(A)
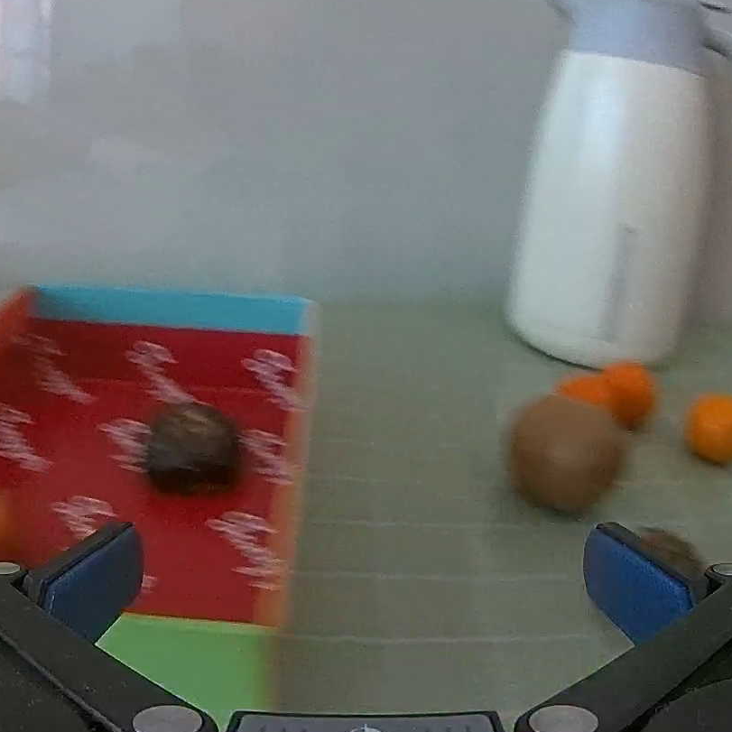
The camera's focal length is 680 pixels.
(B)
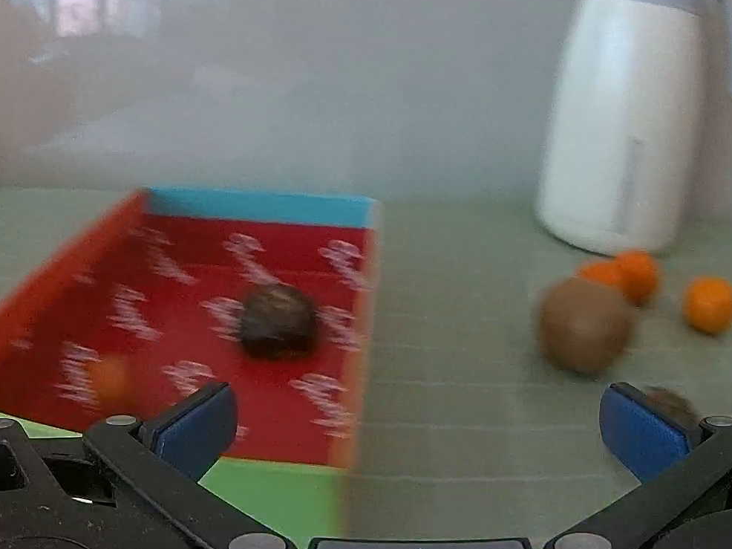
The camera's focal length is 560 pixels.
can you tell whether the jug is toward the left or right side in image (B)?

Right

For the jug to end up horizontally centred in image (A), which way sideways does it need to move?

Left

